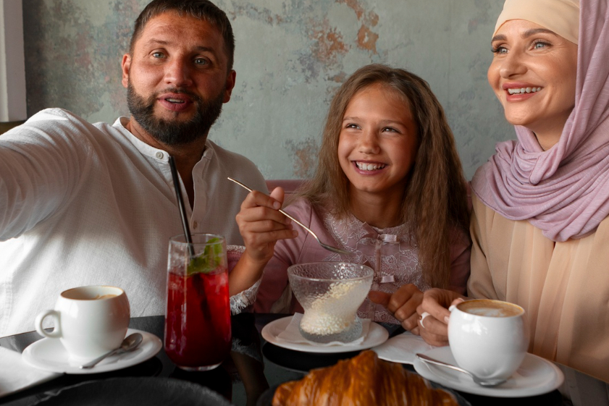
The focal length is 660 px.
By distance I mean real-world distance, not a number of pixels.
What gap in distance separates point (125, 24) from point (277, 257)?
1.43m

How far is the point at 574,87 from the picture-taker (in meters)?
1.55

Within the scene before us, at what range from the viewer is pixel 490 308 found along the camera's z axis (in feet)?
3.39

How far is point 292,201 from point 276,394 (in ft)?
3.97

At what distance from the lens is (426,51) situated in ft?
9.71

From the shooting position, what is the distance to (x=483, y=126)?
10.1 feet

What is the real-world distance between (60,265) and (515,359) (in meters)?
1.01

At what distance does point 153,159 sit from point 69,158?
0.88 ft

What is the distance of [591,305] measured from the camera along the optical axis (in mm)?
1491

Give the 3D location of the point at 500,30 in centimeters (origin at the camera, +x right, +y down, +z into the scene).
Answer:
(49, -43, 162)

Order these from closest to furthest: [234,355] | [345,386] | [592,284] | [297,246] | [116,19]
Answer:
[345,386] → [234,355] → [592,284] → [297,246] → [116,19]

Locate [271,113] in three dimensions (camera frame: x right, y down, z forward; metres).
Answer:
(-0.15, -0.40, 2.92)

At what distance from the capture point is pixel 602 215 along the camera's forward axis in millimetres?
1478

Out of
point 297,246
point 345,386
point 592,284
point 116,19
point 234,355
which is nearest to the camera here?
point 345,386

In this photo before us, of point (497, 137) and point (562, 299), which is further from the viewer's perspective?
point (497, 137)

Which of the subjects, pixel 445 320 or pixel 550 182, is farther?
pixel 550 182

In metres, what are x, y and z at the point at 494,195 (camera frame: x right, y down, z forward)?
(0.49, -0.02, 1.74)

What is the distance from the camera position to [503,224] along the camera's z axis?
171 cm

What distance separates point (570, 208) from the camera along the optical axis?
1533mm

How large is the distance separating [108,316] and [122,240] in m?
0.56

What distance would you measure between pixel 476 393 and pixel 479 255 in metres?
0.87

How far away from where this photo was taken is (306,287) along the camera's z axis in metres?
1.18

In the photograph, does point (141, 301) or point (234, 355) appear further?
point (141, 301)
